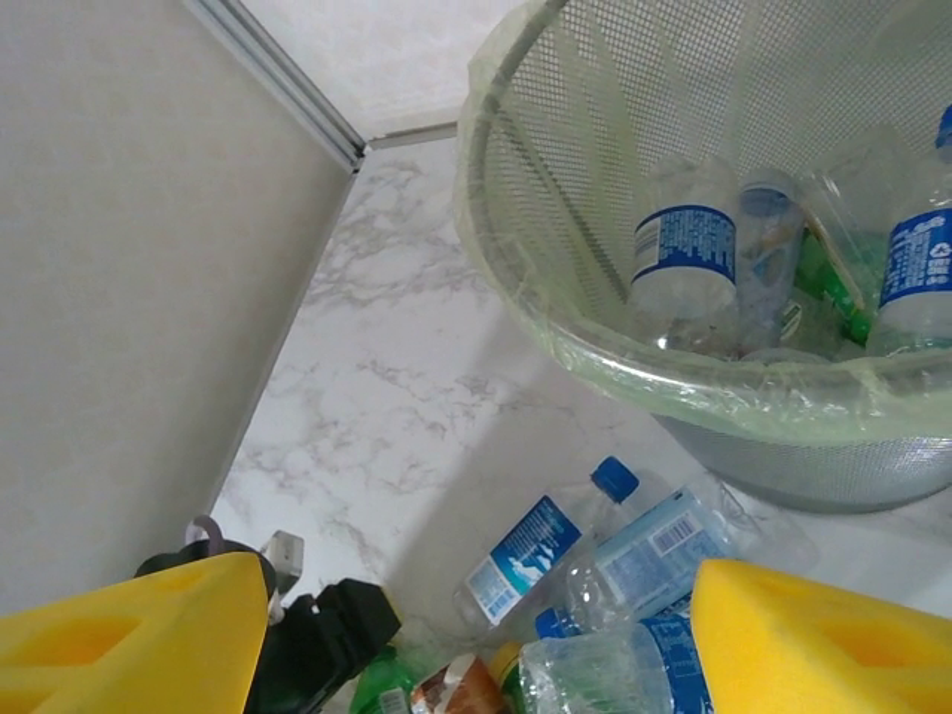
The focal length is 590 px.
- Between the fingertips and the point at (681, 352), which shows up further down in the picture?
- the fingertips
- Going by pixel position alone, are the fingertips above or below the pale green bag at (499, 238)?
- below
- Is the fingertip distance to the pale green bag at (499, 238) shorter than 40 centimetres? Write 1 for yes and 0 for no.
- 1
